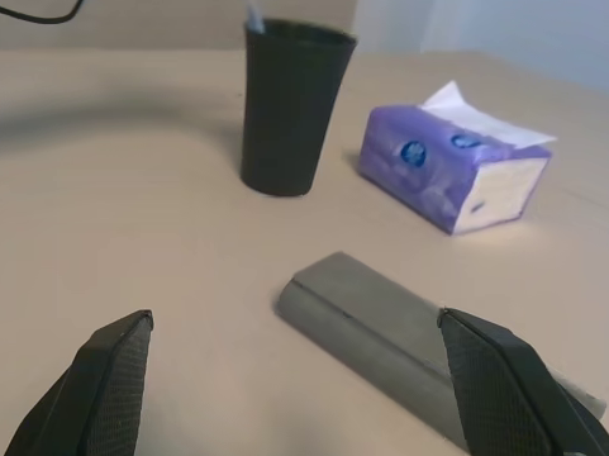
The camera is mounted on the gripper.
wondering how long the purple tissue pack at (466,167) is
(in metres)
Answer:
around 0.145 metres
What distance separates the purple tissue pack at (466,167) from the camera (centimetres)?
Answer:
around 35.4 centimetres
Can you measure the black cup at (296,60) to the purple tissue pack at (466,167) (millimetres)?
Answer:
around 141 millimetres
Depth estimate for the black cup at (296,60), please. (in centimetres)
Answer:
around 32.8 centimetres
